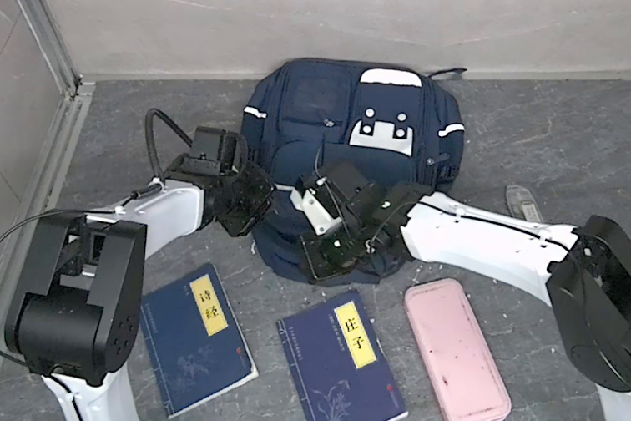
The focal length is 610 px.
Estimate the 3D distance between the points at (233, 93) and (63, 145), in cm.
33.5
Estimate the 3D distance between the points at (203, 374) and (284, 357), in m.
0.12
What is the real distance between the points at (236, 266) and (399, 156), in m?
0.33
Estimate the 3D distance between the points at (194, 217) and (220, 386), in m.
0.28
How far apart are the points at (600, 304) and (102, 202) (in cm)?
82.4
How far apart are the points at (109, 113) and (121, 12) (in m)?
0.19
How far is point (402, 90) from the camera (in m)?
1.14
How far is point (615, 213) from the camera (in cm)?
103.7
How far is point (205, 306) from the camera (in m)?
0.91
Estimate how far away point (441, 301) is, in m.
0.90
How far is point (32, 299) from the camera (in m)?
0.51
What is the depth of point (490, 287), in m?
0.95
